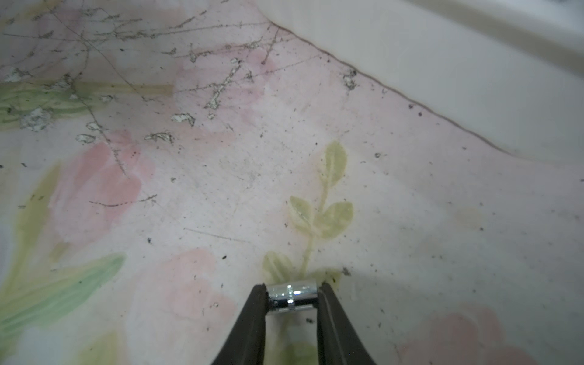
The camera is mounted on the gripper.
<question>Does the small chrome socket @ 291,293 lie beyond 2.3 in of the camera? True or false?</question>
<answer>true</answer>
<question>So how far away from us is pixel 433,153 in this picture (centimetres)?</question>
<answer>about 11.5 cm</answer>
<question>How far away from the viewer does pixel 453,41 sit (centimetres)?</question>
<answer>about 7.1 cm</answer>
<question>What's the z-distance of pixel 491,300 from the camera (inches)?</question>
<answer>about 3.8 in</answer>
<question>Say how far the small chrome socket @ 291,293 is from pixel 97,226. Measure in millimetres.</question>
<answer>about 127 mm</answer>
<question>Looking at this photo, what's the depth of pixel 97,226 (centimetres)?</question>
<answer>about 12.8 cm</answer>
